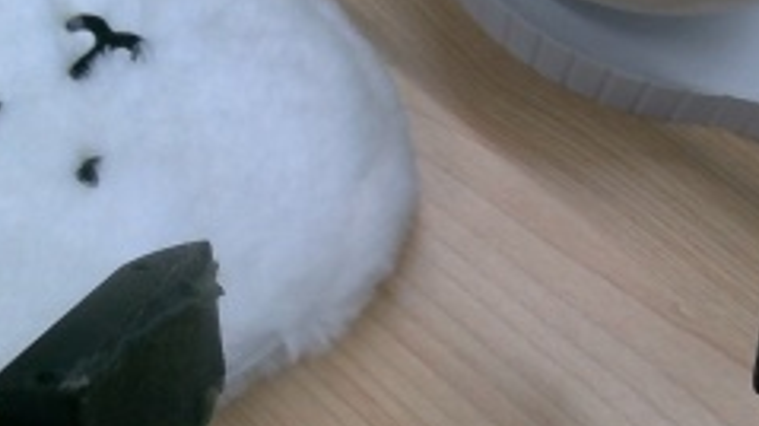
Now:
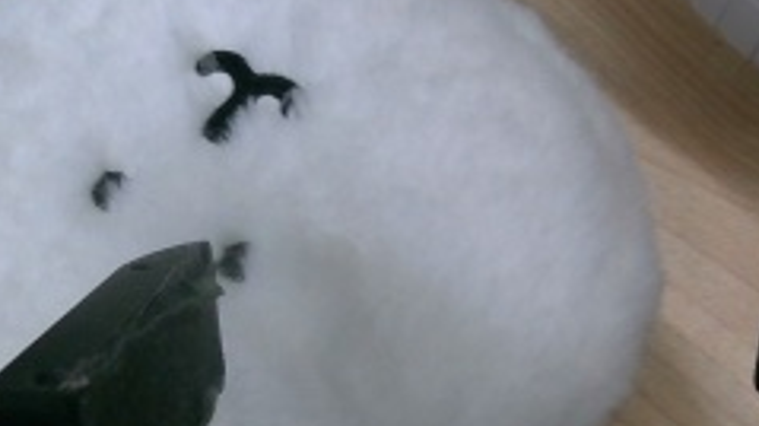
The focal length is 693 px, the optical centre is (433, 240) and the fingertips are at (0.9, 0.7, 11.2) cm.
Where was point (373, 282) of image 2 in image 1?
[196, 176]
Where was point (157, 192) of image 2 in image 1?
[29, 114]
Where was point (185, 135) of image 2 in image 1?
[54, 72]
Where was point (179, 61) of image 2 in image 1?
[51, 19]
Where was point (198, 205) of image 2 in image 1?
[62, 124]
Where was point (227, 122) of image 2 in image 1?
[88, 64]
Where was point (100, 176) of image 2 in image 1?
out of view
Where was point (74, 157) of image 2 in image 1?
out of view
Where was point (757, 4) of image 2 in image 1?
[497, 2]
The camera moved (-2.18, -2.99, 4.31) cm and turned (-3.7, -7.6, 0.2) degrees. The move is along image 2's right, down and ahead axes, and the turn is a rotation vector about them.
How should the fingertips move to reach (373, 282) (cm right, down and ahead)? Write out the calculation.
Match in image 1: (196, 176)
Lens distortion: small
With the camera's turn undone = (196, 176) rotated by (3.7, 7.6, -0.2) degrees = (293, 134)
Shift in y = 134 − 282 = -148 px
Pixels from centre = 134 − 240 = -106 px
Depth = (focal length × move down − pixels from centre × move ahead) ÷ shift = (693 × (-2.99) − (-106) × 4.31) ÷ (-148) = (-2072.07 − (-456.86)) ÷ (-148) = -1615.21 ÷ (-148) = 10.9 cm
Right of the camera = (x − centre x) × depth ÷ focal length = (373 − 433) × 10.9 ÷ 693 = -0.9 cm
Down from the camera = (y − centre y) × depth ÷ focal length = (282 − 240) × 10.9 ÷ 693 = 0.7 cm
From the fingertips = (right, down, depth) − fingertips = (-0.9, 0.7, 10.9) − (0.9, 0.7, 11.2) = (-1.8, 0.0, -0.3) cm
Between the fingers? yes
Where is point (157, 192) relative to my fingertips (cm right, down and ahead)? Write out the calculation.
Match in image 1: (29, 114)
Lens distortion: small
With the camera's turn undone = (29, 114) rotated by (3.7, 7.6, -0.2) degrees = (139, 78)
Shift in y = 78 − 192 = -114 px
Pixels from centre = 78 − 240 = -162 px
Depth = (focal length × move down − pixels from centre × move ahead) ÷ shift = (693 × (-2.99) − (-162) × 4.31) ÷ (-114) = (-2072.07 − (-698.22)) ÷ (-114) = -1373.85 ÷ (-114) = 12.1 cm
Right of the camera = (x − centre x) × depth ÷ focal length = (157 − 433) × 12.1 ÷ 693 = -4.8 cm
Down from the camera = (y − centre y) × depth ÷ focal length = (192 − 240) × 12.1 ÷ 693 = -0.8 cm
From the fingertips = (right, down, depth) − fingertips = (-4.8, -0.8, 12.1) − (0.9, 0.7, 11.2) = (-5.7, -1.5, 0.9) cm
Between the fingers? no
